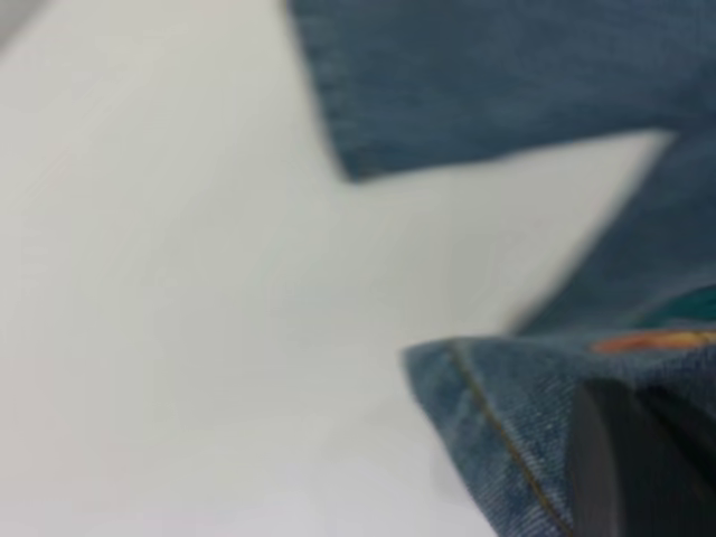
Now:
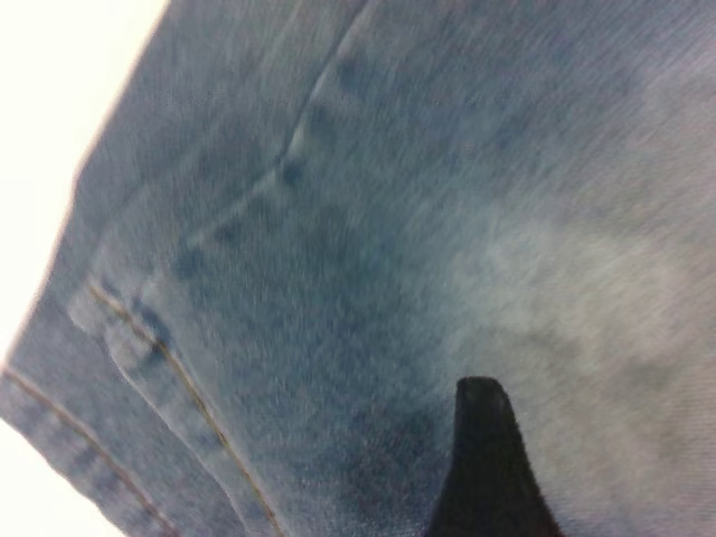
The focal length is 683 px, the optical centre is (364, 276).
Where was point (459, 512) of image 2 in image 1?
on the gripper
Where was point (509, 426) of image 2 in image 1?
on the gripper
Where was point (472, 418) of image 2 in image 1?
on the gripper
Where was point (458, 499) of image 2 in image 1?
on the gripper
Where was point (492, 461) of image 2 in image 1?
on the gripper
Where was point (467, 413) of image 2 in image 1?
on the gripper
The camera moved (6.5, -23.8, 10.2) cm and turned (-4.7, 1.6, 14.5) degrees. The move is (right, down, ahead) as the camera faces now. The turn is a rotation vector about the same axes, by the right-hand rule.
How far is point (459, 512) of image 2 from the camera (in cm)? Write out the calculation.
Match in image 1: it moves with the camera, so can't triangulate
Depth: about 8.3 cm
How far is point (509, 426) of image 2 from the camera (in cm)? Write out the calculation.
Match in image 1: it moves with the camera, so can't triangulate
Depth: about 10.5 cm
